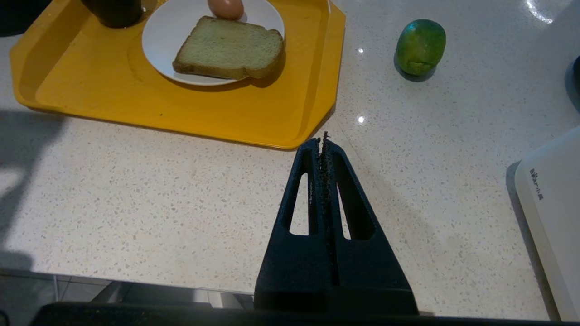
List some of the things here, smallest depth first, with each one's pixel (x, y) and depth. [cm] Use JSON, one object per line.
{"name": "white appliance", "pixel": [547, 181], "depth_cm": 28.3}
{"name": "green mango", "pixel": [421, 45], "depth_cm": 37.3}
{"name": "bread slice", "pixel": [220, 48], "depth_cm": 38.2}
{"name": "yellow tray", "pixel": [67, 62], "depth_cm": 40.1}
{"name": "white plate", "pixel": [166, 31], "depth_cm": 40.3}

